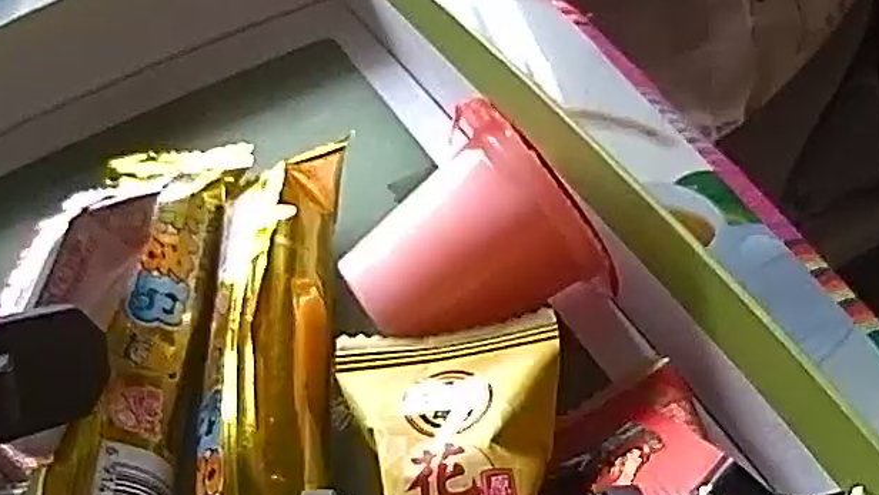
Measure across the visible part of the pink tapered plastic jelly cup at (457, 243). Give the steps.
Actual size ≈ 4.3 cm
Endpoints: (363, 309), (556, 175)
Apparent size = sqrt((556 - 363)^2 + (309 - 175)^2) = 235 px
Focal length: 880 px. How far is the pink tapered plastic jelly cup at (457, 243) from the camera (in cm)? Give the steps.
Distance from the camera = focal length * actual size / apparent size = 880 * 4.3 / 235 = 16.1 cm
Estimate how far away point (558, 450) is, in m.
0.15
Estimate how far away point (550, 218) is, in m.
0.15
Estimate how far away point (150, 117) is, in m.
0.24
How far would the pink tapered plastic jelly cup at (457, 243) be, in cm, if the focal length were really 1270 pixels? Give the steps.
Distance from the camera = focal length * actual size / apparent size = 1270 * 4.3 / 235 = 23.2 cm
